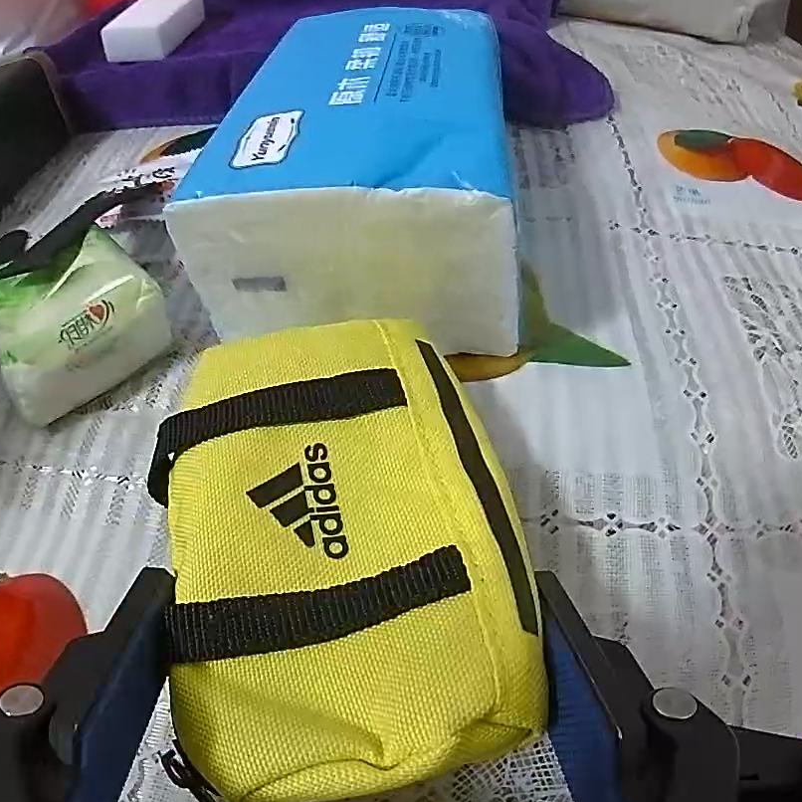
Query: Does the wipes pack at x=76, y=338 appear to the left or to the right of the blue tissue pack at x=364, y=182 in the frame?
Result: Left.
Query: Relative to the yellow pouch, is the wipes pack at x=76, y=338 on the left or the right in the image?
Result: Left.
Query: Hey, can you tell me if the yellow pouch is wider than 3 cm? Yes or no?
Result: Yes.
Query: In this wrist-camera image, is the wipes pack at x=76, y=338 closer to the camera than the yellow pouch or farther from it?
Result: Farther.
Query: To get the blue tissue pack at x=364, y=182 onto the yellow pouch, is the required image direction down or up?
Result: Down.
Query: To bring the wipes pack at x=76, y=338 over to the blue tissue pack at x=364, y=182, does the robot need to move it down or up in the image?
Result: Up.
